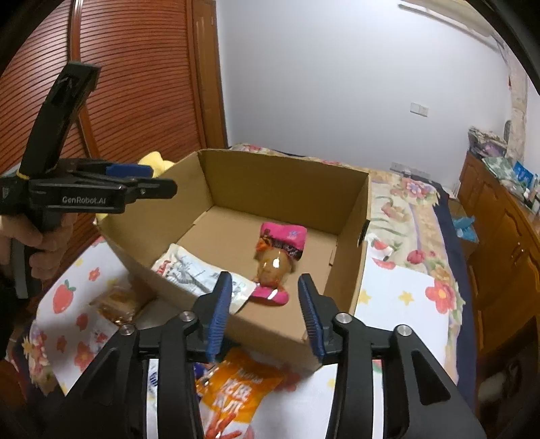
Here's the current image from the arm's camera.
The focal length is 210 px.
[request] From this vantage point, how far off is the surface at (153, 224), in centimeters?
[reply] I'd estimate 30.4 centimeters.
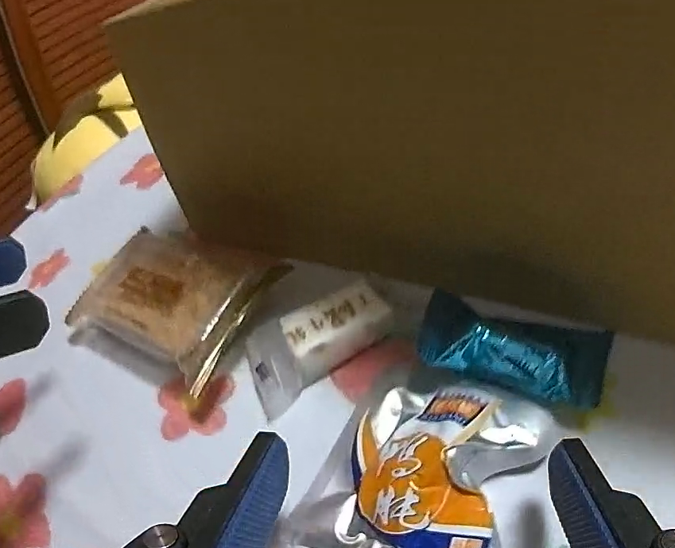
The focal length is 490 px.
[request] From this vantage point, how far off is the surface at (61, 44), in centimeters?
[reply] I'd estimate 69.1 centimeters.
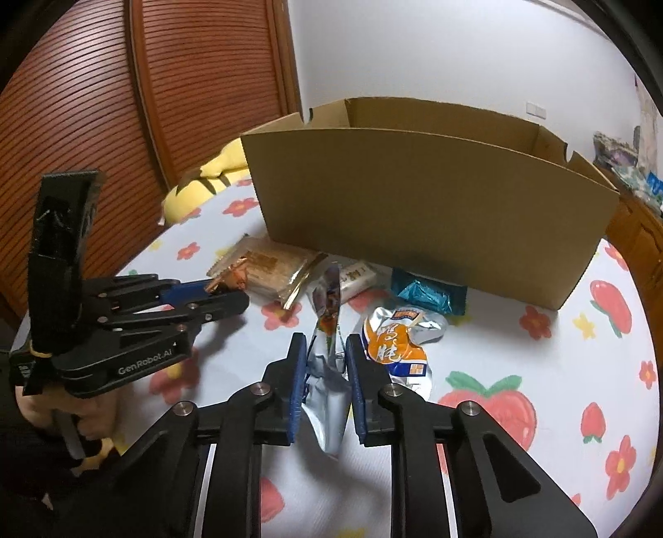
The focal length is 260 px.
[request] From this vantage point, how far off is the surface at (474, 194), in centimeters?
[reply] I'd estimate 13.8 centimeters.
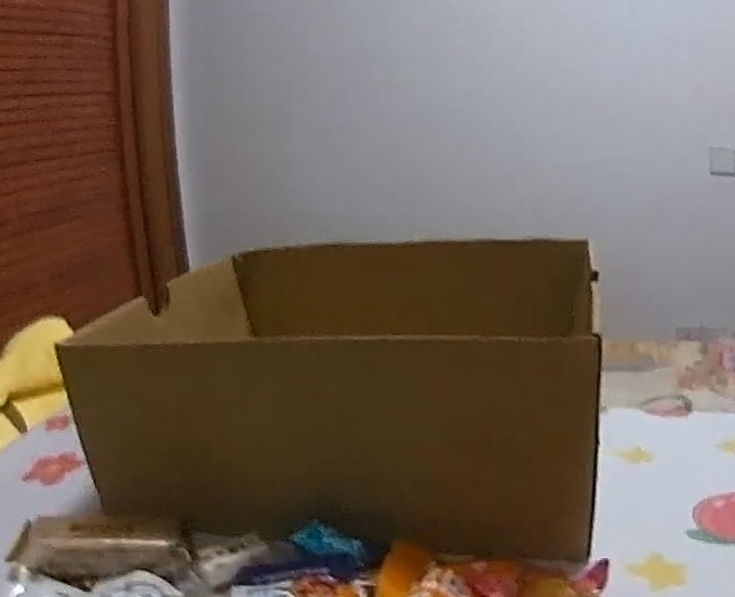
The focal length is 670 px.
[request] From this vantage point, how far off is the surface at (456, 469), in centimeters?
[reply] I'd estimate 31.0 centimeters.
